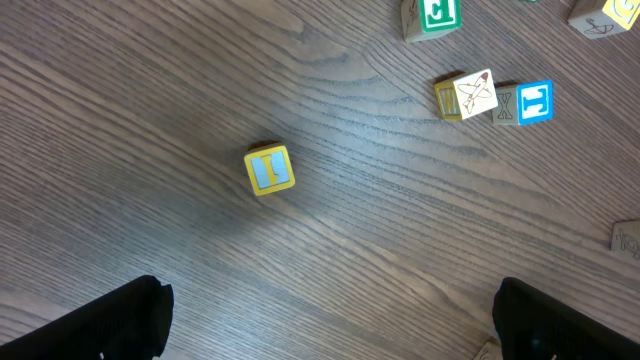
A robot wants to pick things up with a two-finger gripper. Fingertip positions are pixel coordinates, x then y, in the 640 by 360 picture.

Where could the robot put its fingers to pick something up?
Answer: [[236, 174], [303, 156]]

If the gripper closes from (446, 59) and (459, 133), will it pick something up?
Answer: Yes

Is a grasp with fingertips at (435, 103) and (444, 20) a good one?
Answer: No

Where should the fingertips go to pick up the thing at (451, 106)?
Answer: [[452, 59], [461, 131]]

